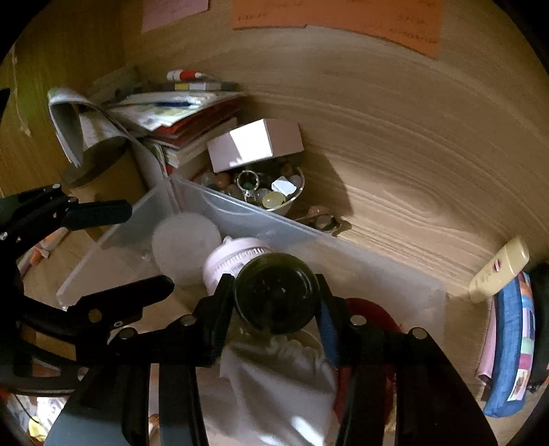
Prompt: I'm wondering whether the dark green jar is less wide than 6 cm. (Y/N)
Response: Y.

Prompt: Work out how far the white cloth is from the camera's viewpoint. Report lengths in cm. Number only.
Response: 9.8

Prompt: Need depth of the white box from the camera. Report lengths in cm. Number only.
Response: 16.7

